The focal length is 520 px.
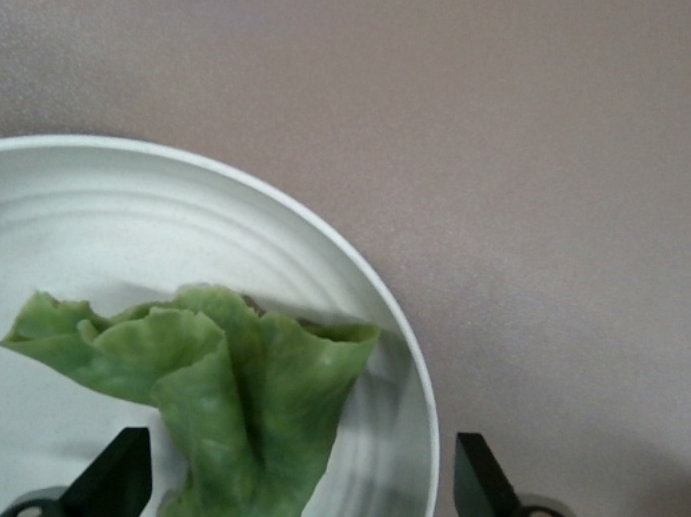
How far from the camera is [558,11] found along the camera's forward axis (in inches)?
7.13

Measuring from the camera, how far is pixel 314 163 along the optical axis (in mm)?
166

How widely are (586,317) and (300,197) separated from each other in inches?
4.73

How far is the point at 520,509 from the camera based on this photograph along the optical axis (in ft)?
0.362

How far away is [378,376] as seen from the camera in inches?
6.66

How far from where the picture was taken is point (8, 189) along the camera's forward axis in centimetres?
13.4

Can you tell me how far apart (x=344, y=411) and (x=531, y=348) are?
76 mm

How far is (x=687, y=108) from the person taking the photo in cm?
20.0

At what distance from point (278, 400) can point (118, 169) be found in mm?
76

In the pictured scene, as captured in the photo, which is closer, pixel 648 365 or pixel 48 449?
pixel 48 449

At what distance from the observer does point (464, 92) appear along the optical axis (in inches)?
6.93

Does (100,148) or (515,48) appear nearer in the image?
(100,148)

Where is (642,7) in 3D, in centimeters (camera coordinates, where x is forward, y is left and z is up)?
(18.9, -10.8, 9.2)

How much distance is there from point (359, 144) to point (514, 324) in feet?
0.288

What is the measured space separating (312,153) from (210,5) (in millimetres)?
53

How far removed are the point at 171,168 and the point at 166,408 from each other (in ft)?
0.218

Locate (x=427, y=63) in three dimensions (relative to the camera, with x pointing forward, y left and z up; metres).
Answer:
(0.171, -0.027, 0.065)

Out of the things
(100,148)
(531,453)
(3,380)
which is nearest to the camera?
(100,148)

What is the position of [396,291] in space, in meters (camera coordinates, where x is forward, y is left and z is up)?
(0.179, -0.018, -0.011)

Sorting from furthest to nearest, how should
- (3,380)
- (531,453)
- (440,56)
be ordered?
(531,453) → (440,56) → (3,380)

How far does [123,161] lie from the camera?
0.436 ft

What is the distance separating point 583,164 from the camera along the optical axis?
0.191 m
